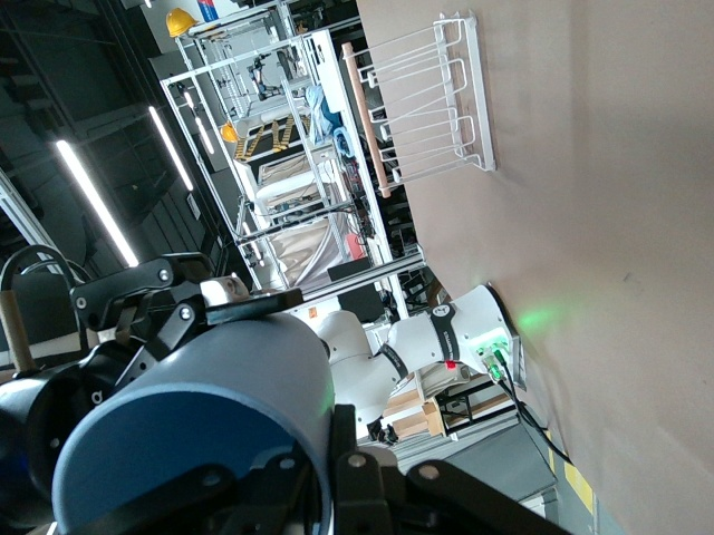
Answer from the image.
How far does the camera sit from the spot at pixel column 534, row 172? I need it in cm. 59.1
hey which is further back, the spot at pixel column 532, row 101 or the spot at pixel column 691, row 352 spot at pixel column 532, row 101
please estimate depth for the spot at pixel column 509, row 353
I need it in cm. 90.9
